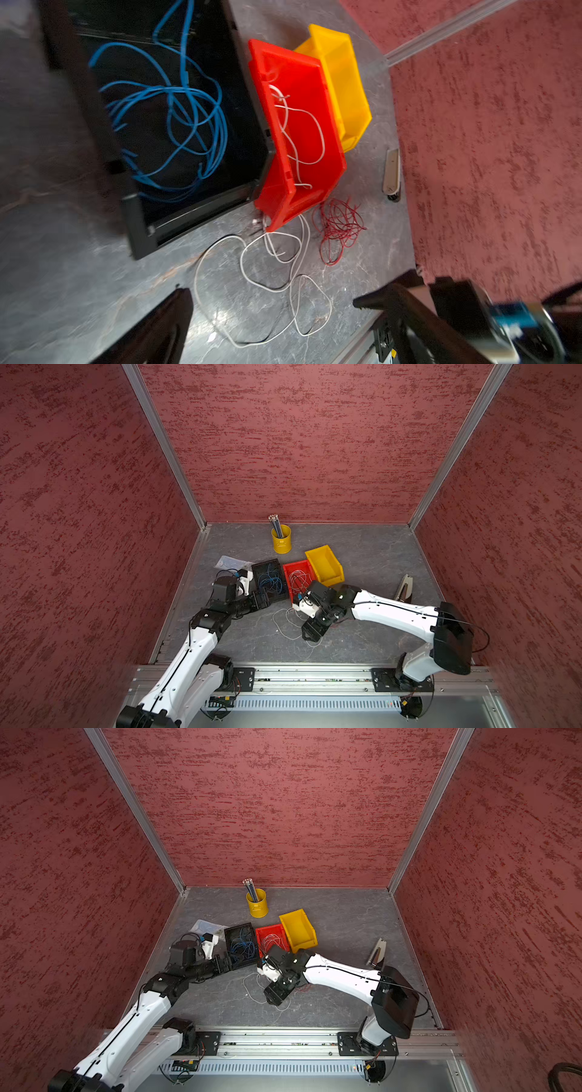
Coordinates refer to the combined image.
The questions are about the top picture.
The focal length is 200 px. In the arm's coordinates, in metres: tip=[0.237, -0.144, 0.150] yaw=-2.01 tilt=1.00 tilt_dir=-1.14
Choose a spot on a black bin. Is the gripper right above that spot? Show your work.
Black bin: pixel (141, 233)
Going straight down, the gripper lands at: (182, 262)
Gap right in the image: about -0.045 m
Gap up in the image: about 0.026 m
Image right, in the arm's axes = (cos(yaw), sin(yaw)) = (cos(-2.01), sin(-2.01)) = (-0.425, -0.905)
Image up, in the arm's axes = (-sin(yaw), cos(yaw)) = (0.905, -0.425)
Move = gap right * image right + gap up * image up = -0.045 * (-0.425, -0.905) + 0.026 * (0.905, -0.425) = (0.043, 0.030) m
Target = tip + move = (0.237, -0.144) + (0.043, 0.030) = (0.280, -0.114) m
Distance to move = sqrt(0.043^2 + 0.030^2) = 0.052 m
Lined up (within 0.02 m)? 0.052 >= 0.02, so no
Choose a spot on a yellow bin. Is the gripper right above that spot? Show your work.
Yellow bin: pixel (355, 103)
Going straight down, the gripper lands at: (182, 262)
Gap right in the image: about 0.249 m
Gap up in the image: about 0.239 m
Image right, in the arm's axes = (cos(yaw), sin(yaw)) = (cos(-2.01), sin(-2.01)) = (-0.425, -0.905)
Image up, in the arm's axes = (-sin(yaw), cos(yaw)) = (0.905, -0.425)
Move = gap right * image right + gap up * image up = 0.249 * (-0.425, -0.905) + 0.239 * (0.905, -0.425) = (0.110, -0.327) m
Target = tip + move = (0.237, -0.144) + (0.110, -0.327) = (0.347, -0.471) m
Distance to move = sqrt(0.110^2 + (-0.327)^2) = 0.345 m
Lined up (within 0.02 m)? 0.345 >= 0.02, so no
